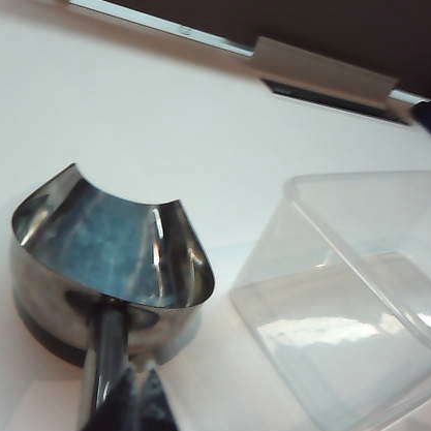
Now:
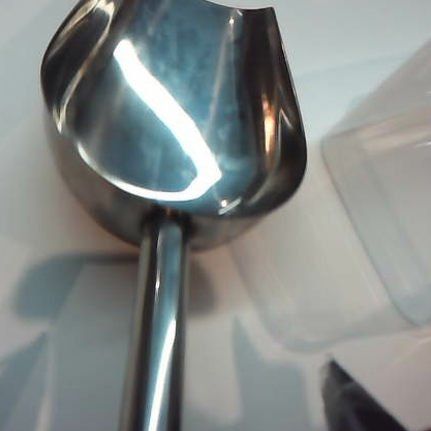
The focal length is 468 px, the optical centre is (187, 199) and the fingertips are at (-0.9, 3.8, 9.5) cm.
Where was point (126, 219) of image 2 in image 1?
[75, 320]
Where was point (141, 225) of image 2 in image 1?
[87, 320]
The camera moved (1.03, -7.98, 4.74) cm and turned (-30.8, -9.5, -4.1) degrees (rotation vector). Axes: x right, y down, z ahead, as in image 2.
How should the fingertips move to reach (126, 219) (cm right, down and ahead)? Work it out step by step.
In image 1: (75, 320)
Lens distortion: small
Without the rotation = (75, 320) rotated by (30.8, 9.5, 4.1) degrees = (156, 56)
Parallax in y = 56 − 219 = -163 px
Pixels from centre = 56 − 199 = -143 px
Depth = (focal length × move down − pixels from centre × move ahead) ÷ parallax = (468 × (-7.98) − (-143) × 4.74) ÷ (-163) = (-3734.64 − (-677.82)) ÷ (-163) = -3056.82 ÷ (-163) = 18.8 cm
Right of the camera = (x − centre x) × depth ÷ focal length = (126 − 187) × 18.8 ÷ 468 = -2.5 cm
Down from the camera = (y − centre y) × depth ÷ focal length = (219 − 199) × 18.8 ÷ 468 = 0.8 cm
From the fingertips = (right, down, depth) − fingertips = (-2.5, 0.8, 18.8) − (-0.9, 3.8, 9.5) = (-1.6, -3.0, 9.3) cm
Between the fingers? no
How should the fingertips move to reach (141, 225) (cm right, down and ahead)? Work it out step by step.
In image 1: (87, 320)
Lens distortion: small
Without the rotation = (87, 320) rotated by (30.8, 9.5, 4.1) degrees = (168, 57)
Parallax in y = 57 − 225 = -168 px
Pixels from centre = 57 − 199 = -142 px
Depth = (focal length × move down − pixels from centre × move ahead) ÷ parallax = (468 × (-7.98) − (-142) × 4.74) ÷ (-168) = (-3734.64 − (-673.08)) ÷ (-168) = -3061.56 ÷ (-168) = 18.2 cm
Right of the camera = (x − centre x) × depth ÷ focal length = (141 − 187) × 18.2 ÷ 468 = -1.8 cm
Down from the camera = (y − centre y) × depth ÷ focal length = (225 − 199) × 18.2 ÷ 468 = 1.0 cm
From the fingertips = (right, down, depth) − fingertips = (-1.8, 1.0, 18.2) − (-0.9, 3.8, 9.5) = (-0.9, -2.8, 8.7) cm
Between the fingers? no
